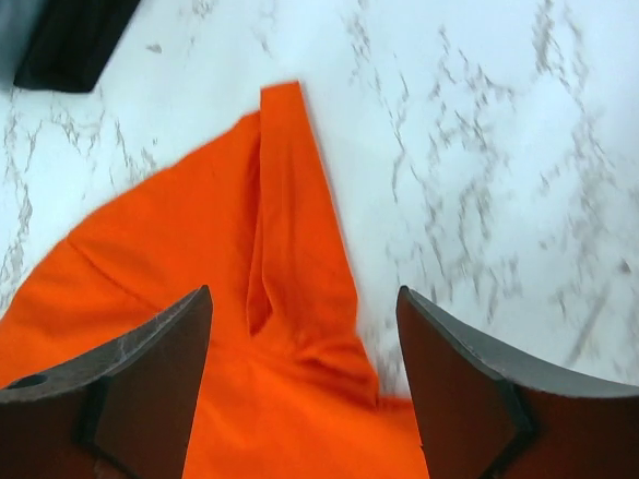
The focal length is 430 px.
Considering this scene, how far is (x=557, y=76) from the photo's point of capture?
8.58 inches

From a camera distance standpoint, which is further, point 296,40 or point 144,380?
point 296,40

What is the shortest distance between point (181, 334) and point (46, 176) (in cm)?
23.5

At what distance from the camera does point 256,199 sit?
0.244 m

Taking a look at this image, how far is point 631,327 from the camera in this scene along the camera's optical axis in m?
0.203

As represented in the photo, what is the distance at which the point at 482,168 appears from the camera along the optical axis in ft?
0.731

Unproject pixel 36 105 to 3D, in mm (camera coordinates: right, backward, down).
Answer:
(-197, -290, -94)

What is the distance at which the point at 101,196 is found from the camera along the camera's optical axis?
0.273m

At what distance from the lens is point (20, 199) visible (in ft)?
0.942

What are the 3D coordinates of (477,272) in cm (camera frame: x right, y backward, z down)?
(8.1, -21.9, 1.7)

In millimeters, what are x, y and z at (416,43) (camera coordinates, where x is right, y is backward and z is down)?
(53, -235, -108)

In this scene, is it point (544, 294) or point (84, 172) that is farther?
point (84, 172)

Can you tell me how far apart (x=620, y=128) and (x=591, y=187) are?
1.25 inches

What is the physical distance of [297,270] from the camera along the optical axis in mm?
234

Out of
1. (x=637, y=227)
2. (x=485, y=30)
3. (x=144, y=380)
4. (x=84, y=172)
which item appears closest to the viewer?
(x=144, y=380)

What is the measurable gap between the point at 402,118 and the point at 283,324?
0.128 metres

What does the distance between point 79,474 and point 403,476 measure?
187mm

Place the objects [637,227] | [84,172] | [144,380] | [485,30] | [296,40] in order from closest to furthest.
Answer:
1. [144,380]
2. [637,227]
3. [485,30]
4. [296,40]
5. [84,172]

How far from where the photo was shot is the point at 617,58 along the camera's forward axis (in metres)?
0.213

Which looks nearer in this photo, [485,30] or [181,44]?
[485,30]

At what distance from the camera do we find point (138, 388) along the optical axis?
8.6cm

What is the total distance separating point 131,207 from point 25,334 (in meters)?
0.099

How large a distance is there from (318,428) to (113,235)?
0.539 ft
